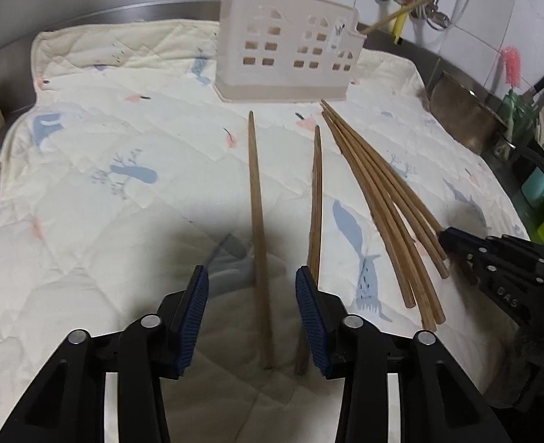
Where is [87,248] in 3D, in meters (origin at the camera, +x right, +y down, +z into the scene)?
(-0.123, 0.020, 0.138)

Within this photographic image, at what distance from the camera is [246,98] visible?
276 millimetres

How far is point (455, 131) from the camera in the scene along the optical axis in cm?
36.0

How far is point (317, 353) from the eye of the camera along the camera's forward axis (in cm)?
8.0

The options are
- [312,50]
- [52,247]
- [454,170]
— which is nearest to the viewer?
[52,247]

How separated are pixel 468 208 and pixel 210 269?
29.9 cm

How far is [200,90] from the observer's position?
280mm

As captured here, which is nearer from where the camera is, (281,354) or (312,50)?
(281,354)

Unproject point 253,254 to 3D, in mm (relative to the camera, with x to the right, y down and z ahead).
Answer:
(-12, 21, 164)

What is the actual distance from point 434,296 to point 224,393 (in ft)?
0.52

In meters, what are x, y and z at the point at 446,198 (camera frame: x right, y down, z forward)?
(0.204, -0.023, 0.245)

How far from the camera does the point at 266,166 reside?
21.6 cm

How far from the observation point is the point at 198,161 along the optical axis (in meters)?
0.20

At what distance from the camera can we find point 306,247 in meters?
0.17

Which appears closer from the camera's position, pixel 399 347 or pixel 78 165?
pixel 399 347

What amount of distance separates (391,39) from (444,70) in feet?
0.67

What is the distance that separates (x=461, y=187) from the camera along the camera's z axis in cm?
26.9

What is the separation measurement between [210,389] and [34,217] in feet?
0.59

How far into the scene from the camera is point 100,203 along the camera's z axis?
16.0 cm

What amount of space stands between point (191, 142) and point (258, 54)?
0.13 meters

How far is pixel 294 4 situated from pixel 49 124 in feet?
0.97

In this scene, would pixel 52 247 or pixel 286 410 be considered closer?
pixel 286 410

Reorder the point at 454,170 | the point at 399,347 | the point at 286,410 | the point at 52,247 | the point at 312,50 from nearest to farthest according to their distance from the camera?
1. the point at 399,347
2. the point at 286,410
3. the point at 52,247
4. the point at 312,50
5. the point at 454,170
